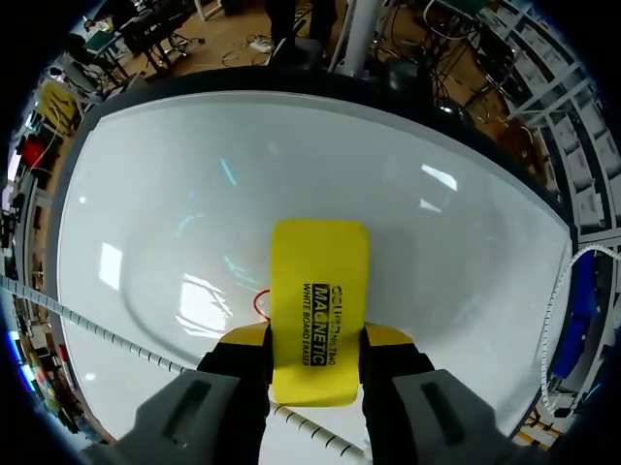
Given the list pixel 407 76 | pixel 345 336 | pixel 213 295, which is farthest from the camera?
pixel 407 76

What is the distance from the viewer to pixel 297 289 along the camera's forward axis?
0.09 metres

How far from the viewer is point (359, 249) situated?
0.10 meters

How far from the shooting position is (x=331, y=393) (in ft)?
0.27

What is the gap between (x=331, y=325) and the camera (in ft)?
0.29

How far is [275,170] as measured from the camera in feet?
0.43

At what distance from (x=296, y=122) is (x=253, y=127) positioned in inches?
1.29

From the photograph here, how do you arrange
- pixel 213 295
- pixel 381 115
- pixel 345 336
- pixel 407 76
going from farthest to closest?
pixel 407 76 → pixel 381 115 → pixel 213 295 → pixel 345 336

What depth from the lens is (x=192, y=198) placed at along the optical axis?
127mm

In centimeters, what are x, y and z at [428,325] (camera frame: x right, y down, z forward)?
(8.2, 6.5, 12.3)

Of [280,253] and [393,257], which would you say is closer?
[280,253]

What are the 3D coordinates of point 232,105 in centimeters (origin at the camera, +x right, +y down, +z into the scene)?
(-7.1, -11.3, 13.7)

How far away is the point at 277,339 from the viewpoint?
0.09m

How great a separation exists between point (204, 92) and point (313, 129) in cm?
12.2

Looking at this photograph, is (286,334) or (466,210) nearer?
(286,334)

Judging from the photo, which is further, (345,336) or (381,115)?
(381,115)

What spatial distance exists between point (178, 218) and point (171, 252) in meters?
0.03

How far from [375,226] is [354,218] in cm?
1.5

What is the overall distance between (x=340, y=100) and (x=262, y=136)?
7.1 cm

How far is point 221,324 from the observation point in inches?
4.64

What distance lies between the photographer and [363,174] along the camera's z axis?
133 mm

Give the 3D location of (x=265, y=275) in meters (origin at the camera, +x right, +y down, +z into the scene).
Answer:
(-0.031, 0.024, 0.123)

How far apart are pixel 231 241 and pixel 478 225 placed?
194 millimetres
